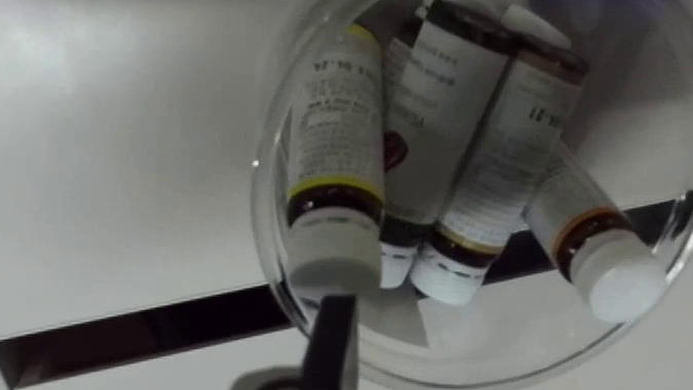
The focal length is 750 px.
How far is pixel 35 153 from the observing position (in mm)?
233

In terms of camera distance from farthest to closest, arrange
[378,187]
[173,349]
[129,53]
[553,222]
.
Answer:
1. [173,349]
2. [129,53]
3. [553,222]
4. [378,187]

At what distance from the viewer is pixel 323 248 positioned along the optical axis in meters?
0.171

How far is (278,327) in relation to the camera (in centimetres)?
27.2

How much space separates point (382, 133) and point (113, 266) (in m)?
0.107

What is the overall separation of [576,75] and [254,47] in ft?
0.310

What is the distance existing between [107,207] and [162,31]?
5.8 cm

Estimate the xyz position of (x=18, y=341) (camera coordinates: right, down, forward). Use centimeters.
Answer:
(-10.9, 5.0, 26.1)

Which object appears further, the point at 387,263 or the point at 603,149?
the point at 603,149

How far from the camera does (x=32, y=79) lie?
224 millimetres

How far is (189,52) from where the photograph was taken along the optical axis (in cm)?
22.7

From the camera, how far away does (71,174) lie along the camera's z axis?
0.237m

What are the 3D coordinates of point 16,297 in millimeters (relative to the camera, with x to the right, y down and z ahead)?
(-104, 33, 250)

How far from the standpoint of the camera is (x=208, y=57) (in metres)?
0.228

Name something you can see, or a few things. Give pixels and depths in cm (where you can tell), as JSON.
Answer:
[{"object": "clear container", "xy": [664, 105]}, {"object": "bottles", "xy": [439, 116], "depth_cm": 19.4}]

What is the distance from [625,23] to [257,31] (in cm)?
11.9

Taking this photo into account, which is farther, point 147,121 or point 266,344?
point 266,344

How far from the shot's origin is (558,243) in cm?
20.1
